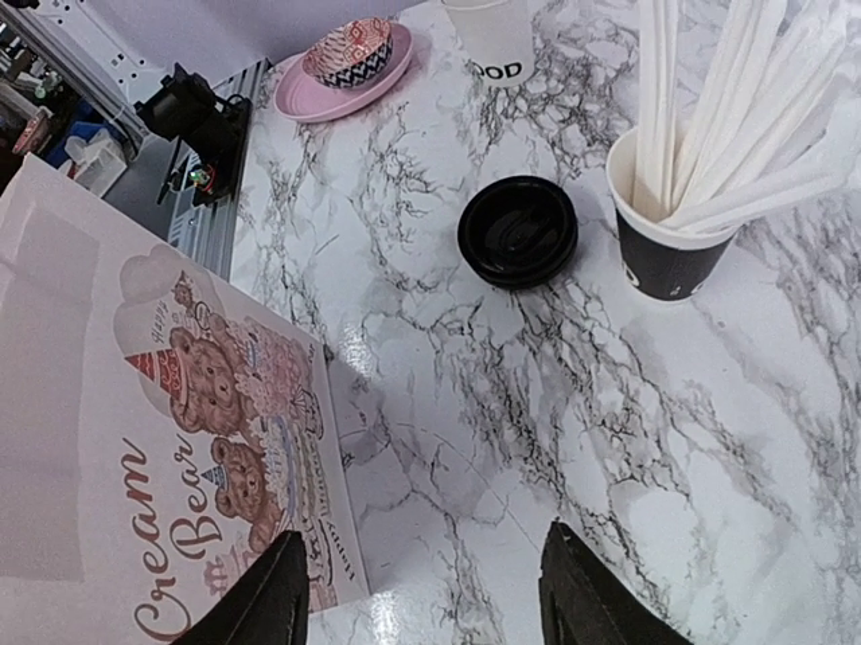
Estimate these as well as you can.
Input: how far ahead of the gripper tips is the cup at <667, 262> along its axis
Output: About 169 millimetres
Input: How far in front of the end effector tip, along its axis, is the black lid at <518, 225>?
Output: About 283 millimetres
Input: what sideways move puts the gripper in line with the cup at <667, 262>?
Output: 143 millimetres right
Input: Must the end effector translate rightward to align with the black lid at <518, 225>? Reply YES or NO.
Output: YES
